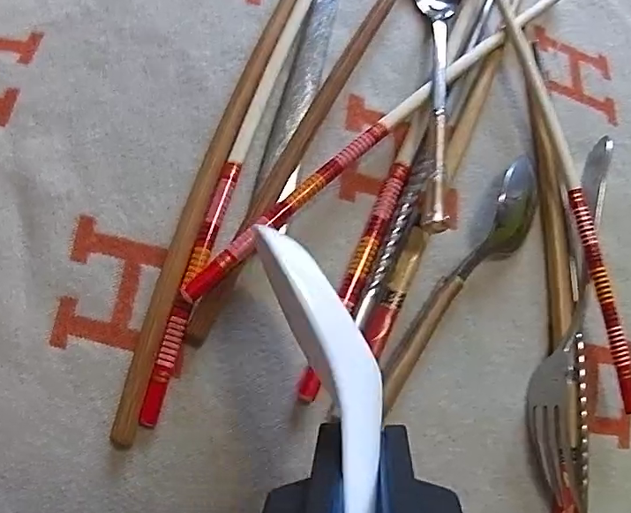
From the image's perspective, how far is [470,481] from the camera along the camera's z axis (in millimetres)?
171

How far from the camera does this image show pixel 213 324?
171mm

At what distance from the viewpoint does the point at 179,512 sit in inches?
6.03

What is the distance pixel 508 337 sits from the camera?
189mm

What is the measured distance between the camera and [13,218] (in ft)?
0.556

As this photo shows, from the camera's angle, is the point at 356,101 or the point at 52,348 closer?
the point at 52,348

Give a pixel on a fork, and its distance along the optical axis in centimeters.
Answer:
[552,407], 17.1 centimeters

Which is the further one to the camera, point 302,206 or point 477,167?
point 477,167

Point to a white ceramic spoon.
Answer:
[321, 328]

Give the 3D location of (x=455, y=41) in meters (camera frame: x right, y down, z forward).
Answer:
(0.059, -0.095, 0.219)

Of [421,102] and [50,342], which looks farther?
[421,102]

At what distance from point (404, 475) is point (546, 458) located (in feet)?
0.351

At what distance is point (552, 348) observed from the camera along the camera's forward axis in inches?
7.52

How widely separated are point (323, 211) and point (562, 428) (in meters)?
0.114

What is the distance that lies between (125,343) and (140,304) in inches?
0.54

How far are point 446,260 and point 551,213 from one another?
0.051m

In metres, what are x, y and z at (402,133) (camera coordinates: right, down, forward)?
(0.033, -0.048, 0.205)

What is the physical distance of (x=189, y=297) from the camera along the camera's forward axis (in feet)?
0.536

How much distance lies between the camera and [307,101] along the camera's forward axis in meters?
0.200
